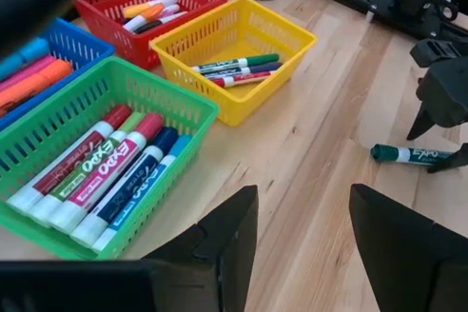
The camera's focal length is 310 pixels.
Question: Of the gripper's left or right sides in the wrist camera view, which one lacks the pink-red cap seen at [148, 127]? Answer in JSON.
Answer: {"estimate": "right"}

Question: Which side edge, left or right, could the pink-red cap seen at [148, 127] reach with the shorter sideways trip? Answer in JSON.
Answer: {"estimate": "left"}

